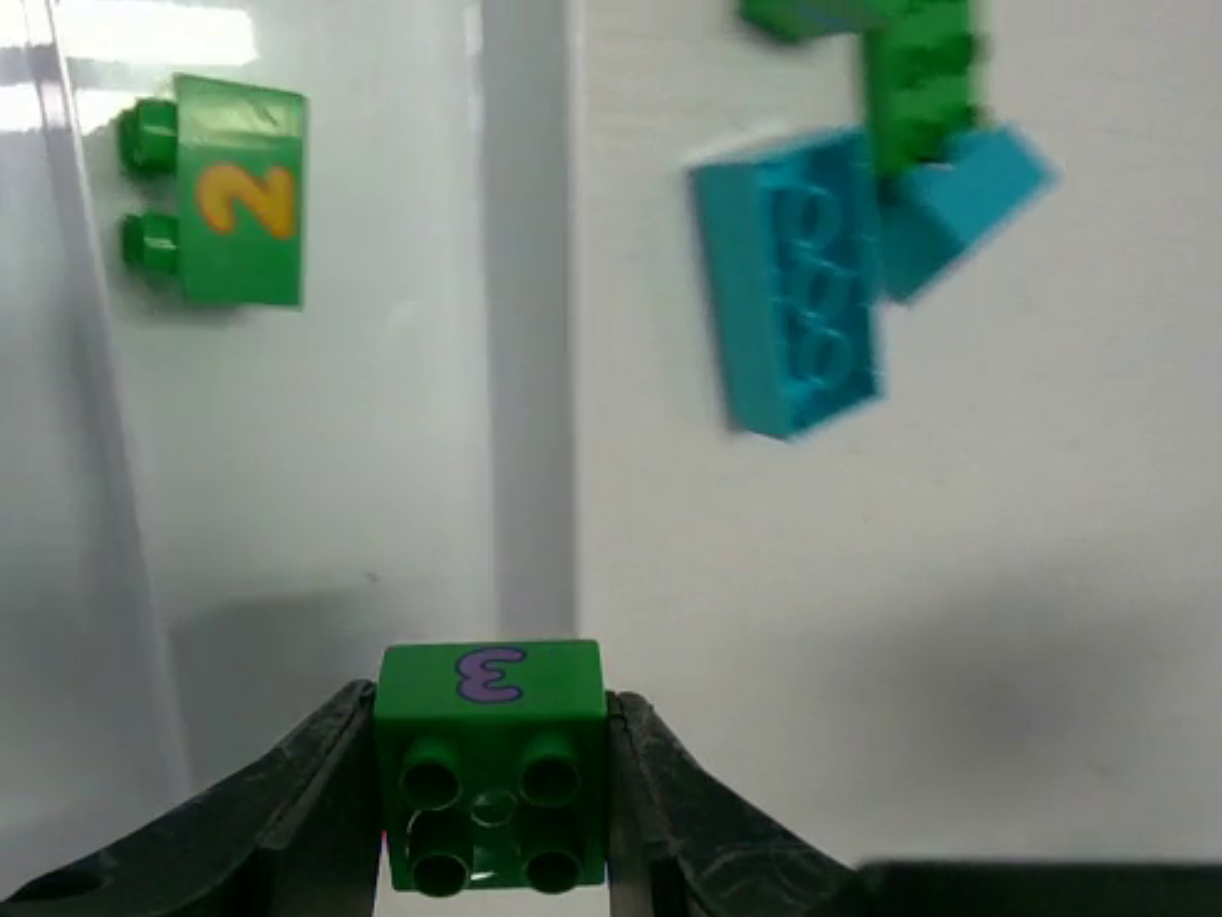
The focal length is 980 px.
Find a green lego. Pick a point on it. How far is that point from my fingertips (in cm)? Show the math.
Where the fingertips would meet: pixel (496, 711), depth ≈ 14.9 cm
Green lego: pixel (487, 727), depth ≈ 13.4 cm
Ahead = object depth - fingertip depth = 13.4 - 14.9 = -1.5 cm
Right of the fingertips ≈ -0.1 cm
Down from the fingertips ≈ 0.1 cm
Straight-line distance = √(ahead² + right² + down²) = √((-1.5)² + (-0.1)² + 0.1²) = 1.5 cm
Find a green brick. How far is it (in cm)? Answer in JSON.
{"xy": [923, 58], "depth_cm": 23.0}
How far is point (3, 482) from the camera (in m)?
0.170
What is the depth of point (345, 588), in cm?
21.0
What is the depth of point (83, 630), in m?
0.185
